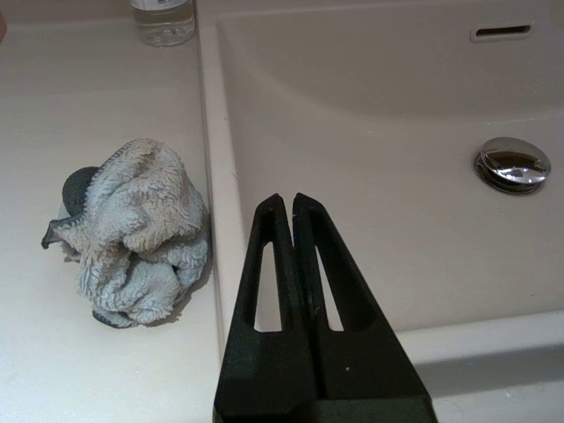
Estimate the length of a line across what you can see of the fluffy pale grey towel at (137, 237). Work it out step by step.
Real span ~ 8.7 cm
Endpoints: (90, 173), (181, 297)
Apparent span = sqrt((181 - 90)**2 + (297 - 173)**2) = 154 px
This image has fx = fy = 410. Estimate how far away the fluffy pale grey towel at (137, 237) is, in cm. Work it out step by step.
Distance from the camera = focal length * real span / apparent span = 410 * 8.7 / 154 = 23.2 cm
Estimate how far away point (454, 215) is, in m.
0.34
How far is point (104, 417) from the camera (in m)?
0.22
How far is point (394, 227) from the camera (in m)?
0.33
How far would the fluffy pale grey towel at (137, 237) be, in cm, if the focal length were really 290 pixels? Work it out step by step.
Distance from the camera = focal length * real span / apparent span = 290 * 8.7 / 154 = 16.4 cm
